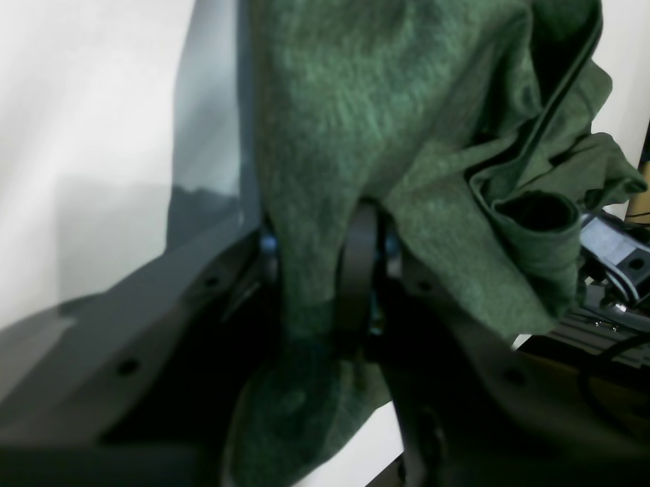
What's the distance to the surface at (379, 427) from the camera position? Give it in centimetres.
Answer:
19.3
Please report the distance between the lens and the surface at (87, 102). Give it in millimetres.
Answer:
82
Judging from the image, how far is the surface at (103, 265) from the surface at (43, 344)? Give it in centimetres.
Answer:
2.2
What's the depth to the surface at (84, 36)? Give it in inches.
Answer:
3.1
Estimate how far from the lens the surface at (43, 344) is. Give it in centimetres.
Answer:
8.6
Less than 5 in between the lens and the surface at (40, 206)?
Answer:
Yes
